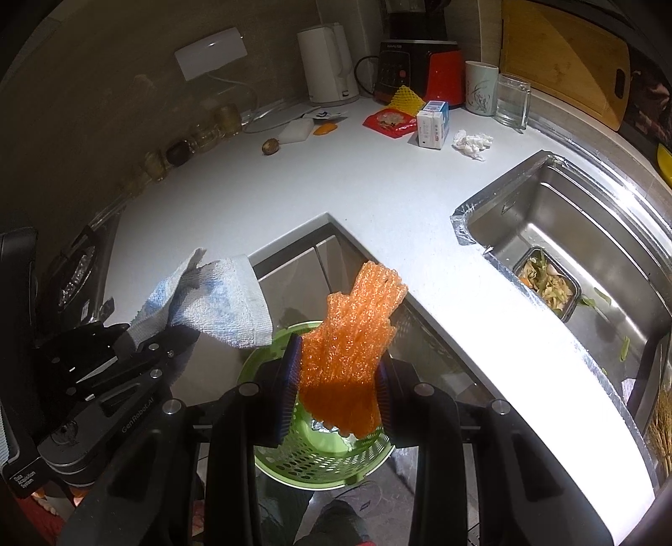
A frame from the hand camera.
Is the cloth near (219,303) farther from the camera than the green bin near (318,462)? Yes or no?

no

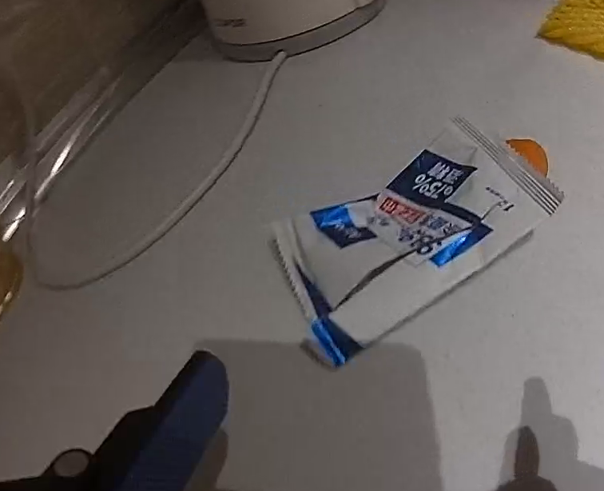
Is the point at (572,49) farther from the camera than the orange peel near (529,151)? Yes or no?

yes

